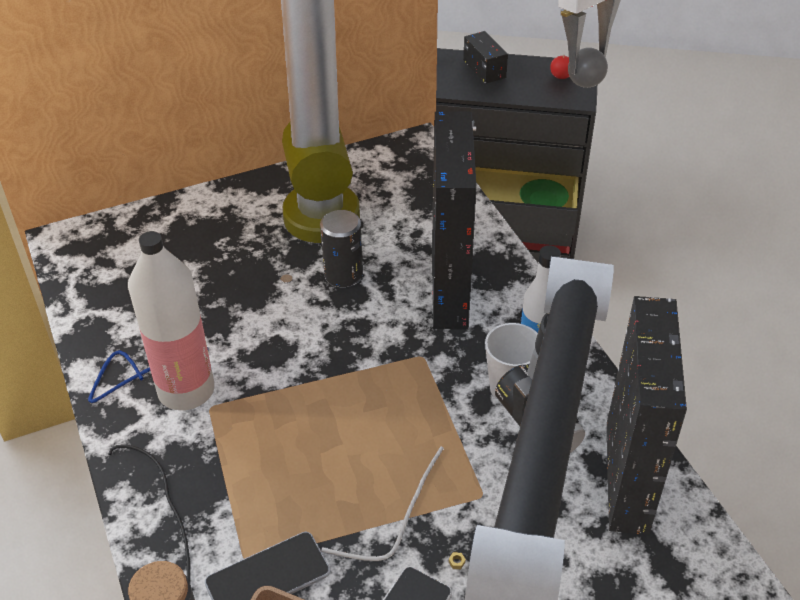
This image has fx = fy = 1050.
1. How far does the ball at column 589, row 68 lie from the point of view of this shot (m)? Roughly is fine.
1.7m.
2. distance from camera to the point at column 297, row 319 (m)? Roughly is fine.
1.7m.
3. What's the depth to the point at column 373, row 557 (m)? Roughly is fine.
1.4m.
